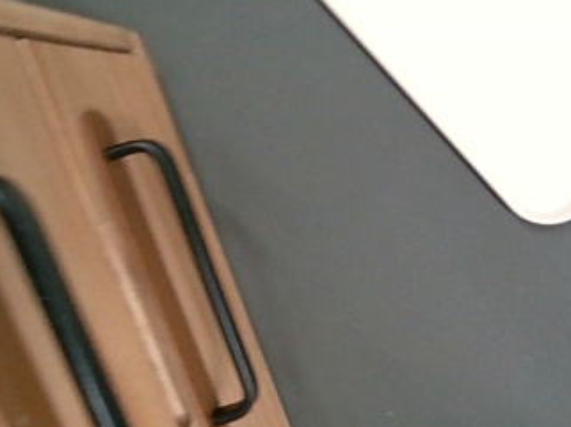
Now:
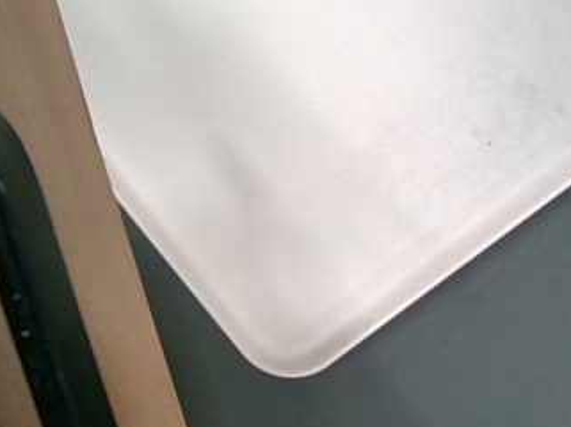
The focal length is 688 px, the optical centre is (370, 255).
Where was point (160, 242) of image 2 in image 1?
[436, 127]
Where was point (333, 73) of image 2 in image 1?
out of view
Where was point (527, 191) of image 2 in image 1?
out of view
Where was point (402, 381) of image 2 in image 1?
out of view
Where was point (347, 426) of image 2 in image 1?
out of view
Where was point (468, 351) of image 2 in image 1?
out of view
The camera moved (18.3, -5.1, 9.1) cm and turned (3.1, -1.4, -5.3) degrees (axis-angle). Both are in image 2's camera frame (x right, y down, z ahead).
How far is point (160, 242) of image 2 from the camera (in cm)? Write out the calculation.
Same point in image 1: (436, 127)
Lens distortion: small
With the camera's turn undone = (436, 127) rotated by (-3.1, 1.4, 5.3) degrees = (462, 172)
Shift in x = 462 - 160 = 302 px
Pixels from centre = 462 - 370 = 92 px
Depth = (focal length * move right - pixels from centre * move ahead) / shift = (688 * 18.3 - 92 * 9.1) / 302 = (12590.4 - 837.2) / 302 = 11753.2 / 302 = 38.9 cm
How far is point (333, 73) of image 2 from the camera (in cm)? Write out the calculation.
Same point in image 1: out of view, so can't triangulate
Depth ~ 36.4 cm
